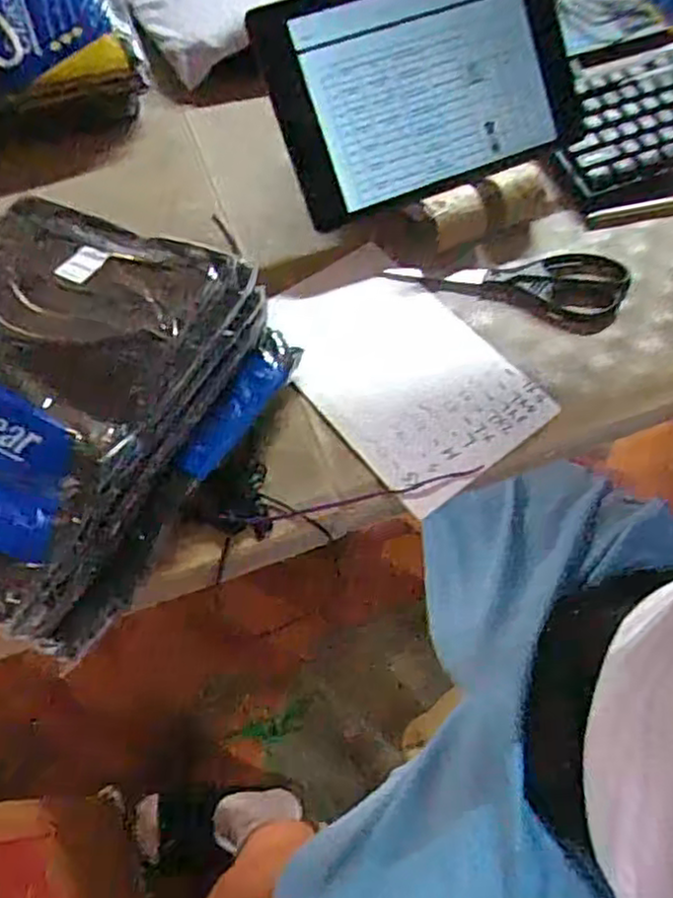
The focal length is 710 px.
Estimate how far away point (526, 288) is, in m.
0.569
